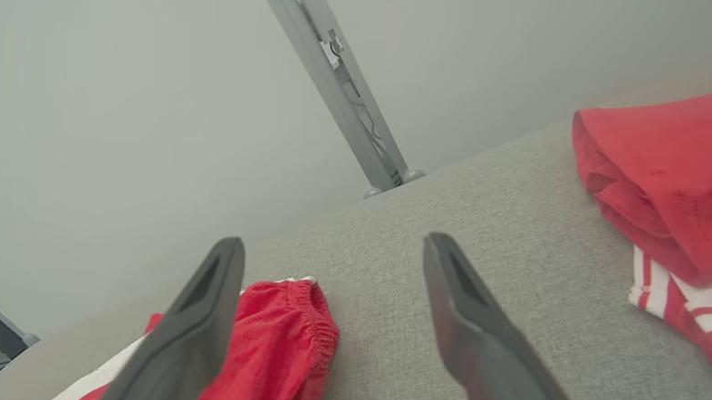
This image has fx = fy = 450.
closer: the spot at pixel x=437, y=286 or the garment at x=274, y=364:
the spot at pixel x=437, y=286
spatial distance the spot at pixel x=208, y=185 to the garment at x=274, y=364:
23 inches
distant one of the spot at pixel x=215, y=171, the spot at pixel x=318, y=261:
the spot at pixel x=215, y=171
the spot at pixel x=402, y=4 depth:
24 inches
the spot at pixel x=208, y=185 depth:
30 inches
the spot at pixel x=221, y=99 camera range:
27 inches
